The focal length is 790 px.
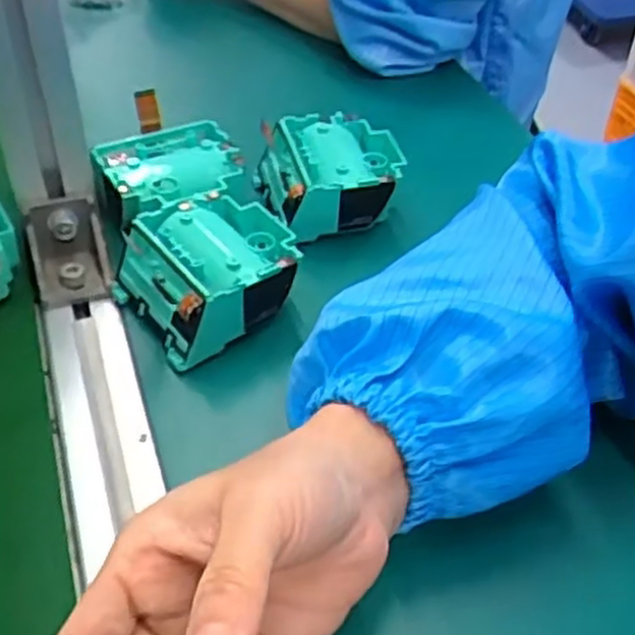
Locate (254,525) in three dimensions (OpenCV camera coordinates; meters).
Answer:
(-0.017, 0.057, 0.218)

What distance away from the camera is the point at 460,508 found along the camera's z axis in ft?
0.978

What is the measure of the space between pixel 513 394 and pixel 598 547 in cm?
9.8

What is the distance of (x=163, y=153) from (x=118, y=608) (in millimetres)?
285

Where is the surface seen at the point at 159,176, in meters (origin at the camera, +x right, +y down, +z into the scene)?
(-0.086, -0.077, 0.429)

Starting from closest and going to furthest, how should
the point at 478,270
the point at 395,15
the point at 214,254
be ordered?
the point at 478,270 → the point at 214,254 → the point at 395,15

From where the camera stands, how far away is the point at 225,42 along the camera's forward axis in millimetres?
663

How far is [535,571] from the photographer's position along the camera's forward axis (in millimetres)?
342

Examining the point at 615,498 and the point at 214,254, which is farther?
the point at 214,254

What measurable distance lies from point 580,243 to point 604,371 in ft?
0.193

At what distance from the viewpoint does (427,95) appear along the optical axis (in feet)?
1.959

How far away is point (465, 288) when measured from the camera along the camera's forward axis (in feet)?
1.061

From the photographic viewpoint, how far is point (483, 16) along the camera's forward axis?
2.001ft

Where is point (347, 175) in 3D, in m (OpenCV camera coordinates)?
(0.017, -0.079, 0.438)

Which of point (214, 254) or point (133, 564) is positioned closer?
point (133, 564)

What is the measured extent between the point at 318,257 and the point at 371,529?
0.220 m

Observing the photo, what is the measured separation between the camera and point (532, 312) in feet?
1.023

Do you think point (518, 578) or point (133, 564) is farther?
point (518, 578)

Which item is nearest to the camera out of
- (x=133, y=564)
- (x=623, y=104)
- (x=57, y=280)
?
(x=133, y=564)

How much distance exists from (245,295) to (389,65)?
296 mm

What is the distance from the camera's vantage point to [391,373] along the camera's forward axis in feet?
0.962

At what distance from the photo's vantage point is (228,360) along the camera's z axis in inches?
15.42

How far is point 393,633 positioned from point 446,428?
0.355 ft
